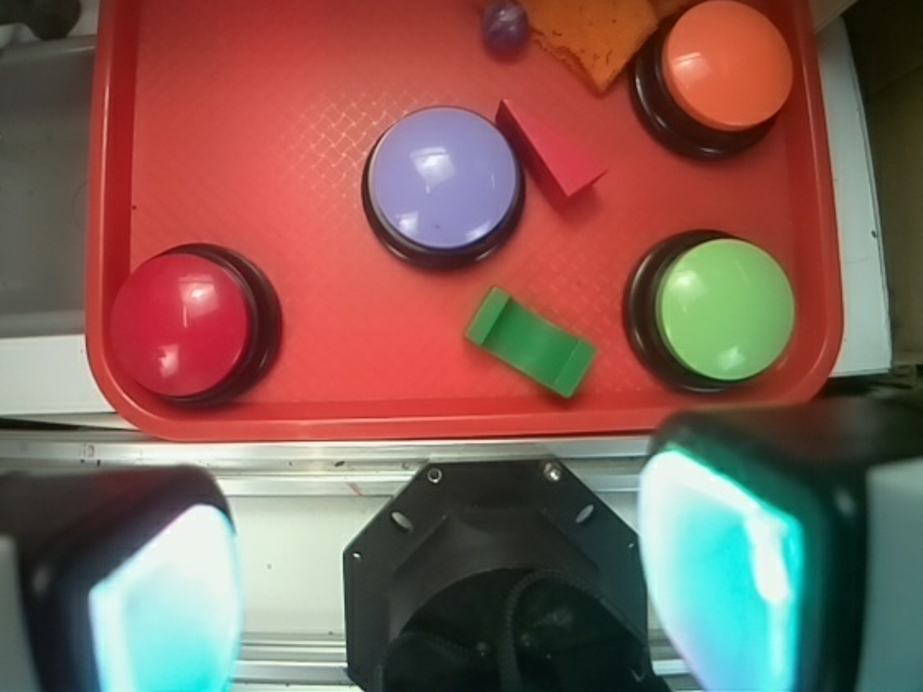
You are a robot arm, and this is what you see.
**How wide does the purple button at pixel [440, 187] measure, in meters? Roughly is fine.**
0.08 meters

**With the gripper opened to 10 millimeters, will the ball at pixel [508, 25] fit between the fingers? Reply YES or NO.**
NO

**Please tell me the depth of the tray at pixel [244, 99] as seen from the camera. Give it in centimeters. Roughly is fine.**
30 centimeters

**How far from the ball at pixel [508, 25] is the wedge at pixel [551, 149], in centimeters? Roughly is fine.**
8 centimeters

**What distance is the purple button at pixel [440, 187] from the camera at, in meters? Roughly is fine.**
0.27 meters

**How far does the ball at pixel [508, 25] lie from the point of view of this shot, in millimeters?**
285 millimeters

